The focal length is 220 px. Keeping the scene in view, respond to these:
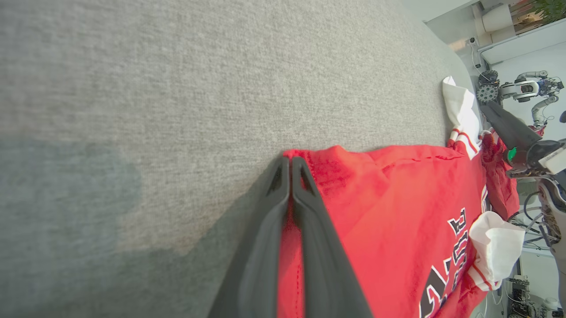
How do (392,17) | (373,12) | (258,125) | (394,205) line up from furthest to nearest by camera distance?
(392,17), (373,12), (394,205), (258,125)

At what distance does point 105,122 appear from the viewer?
2.50 inches

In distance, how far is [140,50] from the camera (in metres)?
0.07

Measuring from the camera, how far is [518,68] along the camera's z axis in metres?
2.49

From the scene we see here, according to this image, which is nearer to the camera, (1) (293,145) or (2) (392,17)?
(1) (293,145)

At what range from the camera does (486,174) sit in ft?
1.10

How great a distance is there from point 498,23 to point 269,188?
469.6 cm

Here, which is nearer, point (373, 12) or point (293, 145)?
point (293, 145)

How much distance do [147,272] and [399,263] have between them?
158 millimetres

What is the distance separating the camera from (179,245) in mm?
71

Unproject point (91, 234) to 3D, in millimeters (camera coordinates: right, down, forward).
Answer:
(-54, 23, 58)

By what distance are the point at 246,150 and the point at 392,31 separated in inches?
8.40

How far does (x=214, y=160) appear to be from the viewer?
82mm

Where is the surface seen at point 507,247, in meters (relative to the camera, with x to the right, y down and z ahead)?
(0.288, 0.123, 0.263)

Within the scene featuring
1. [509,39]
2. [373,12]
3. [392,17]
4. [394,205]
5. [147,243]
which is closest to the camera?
[147,243]

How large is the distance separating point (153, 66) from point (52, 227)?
0.184 feet

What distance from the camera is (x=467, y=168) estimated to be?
269 mm

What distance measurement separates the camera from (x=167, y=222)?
70 mm

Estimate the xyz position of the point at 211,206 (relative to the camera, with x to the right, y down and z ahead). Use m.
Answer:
(-0.027, 0.020, 0.079)

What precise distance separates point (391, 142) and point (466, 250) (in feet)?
0.72

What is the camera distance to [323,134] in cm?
12.0

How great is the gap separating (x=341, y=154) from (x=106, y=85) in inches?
3.99
